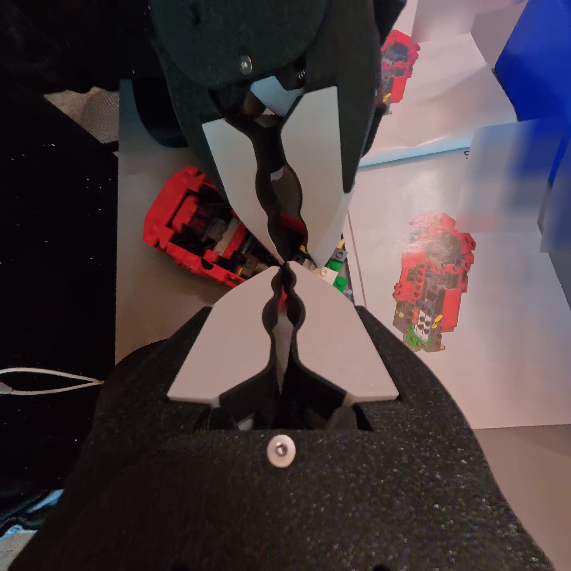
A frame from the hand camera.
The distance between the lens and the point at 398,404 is 6.2 cm.
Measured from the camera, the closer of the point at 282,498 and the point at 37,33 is the point at 282,498.
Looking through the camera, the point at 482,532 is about 4.0 cm away.
